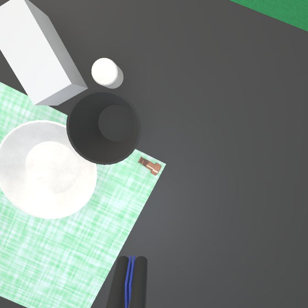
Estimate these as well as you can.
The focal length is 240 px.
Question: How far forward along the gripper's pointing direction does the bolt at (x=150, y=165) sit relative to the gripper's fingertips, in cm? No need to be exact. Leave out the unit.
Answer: 24

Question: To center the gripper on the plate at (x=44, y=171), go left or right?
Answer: left

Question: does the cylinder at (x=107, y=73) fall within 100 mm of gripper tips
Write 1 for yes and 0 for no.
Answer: 0

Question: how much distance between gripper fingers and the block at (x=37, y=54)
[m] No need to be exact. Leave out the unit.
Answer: 0.27

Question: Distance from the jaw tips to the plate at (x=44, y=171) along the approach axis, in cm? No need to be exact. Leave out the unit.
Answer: 25

